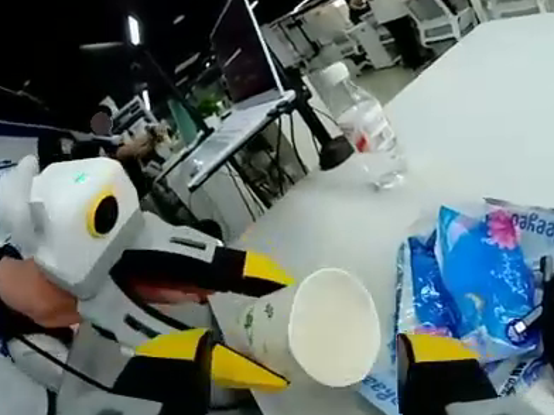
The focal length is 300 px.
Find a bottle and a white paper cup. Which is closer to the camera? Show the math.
Bottle: at (359, 116), depth: about 34.1 cm
White paper cup: at (315, 328), depth: about 13.4 cm
Comparison: 13.4 < 34.1
Closer: white paper cup
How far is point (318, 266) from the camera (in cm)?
35.5
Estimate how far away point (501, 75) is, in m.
0.451
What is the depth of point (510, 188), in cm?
26.1
